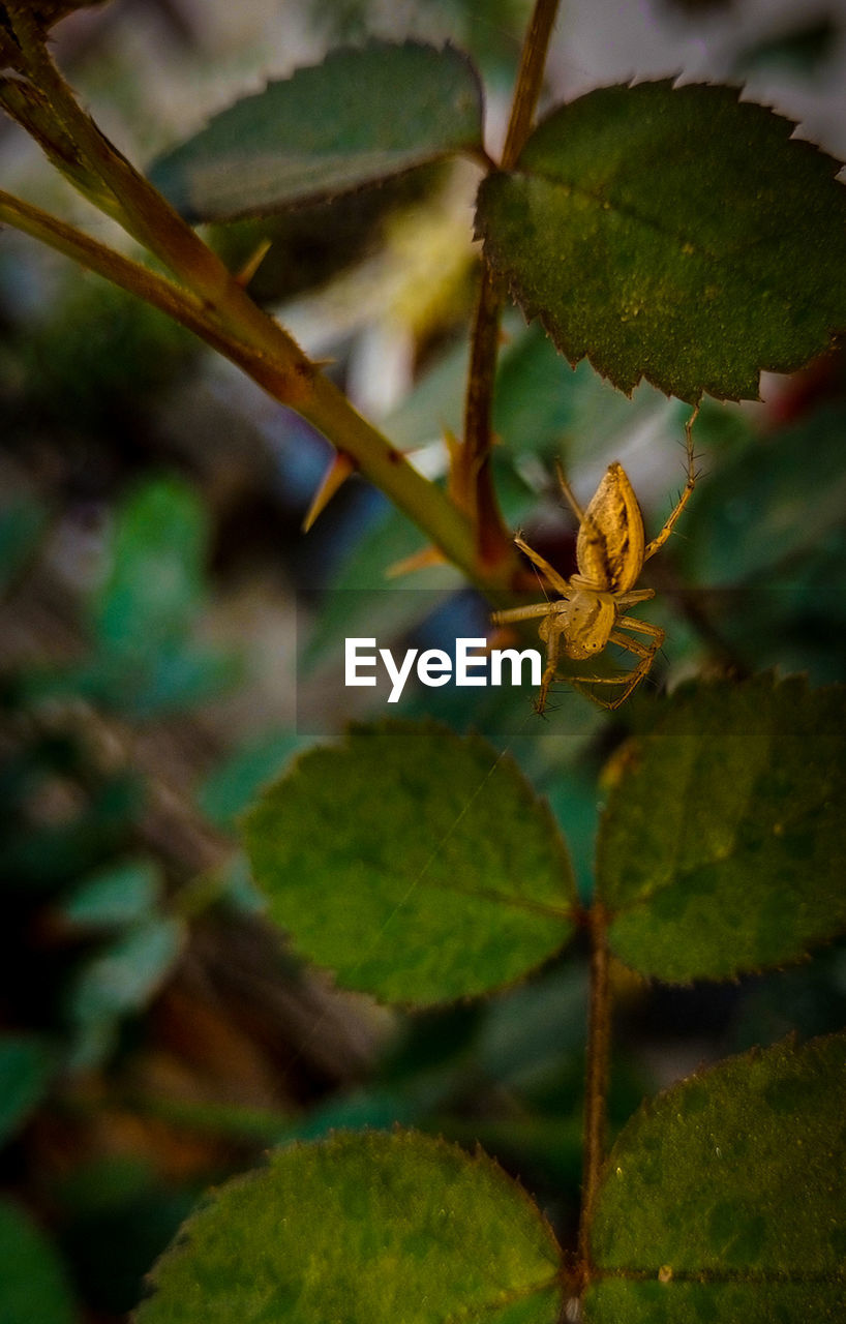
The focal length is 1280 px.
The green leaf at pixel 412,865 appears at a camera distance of 82 millimetres.
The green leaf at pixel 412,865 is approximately 17 millimetres in width.
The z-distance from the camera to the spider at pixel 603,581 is 75 millimetres.
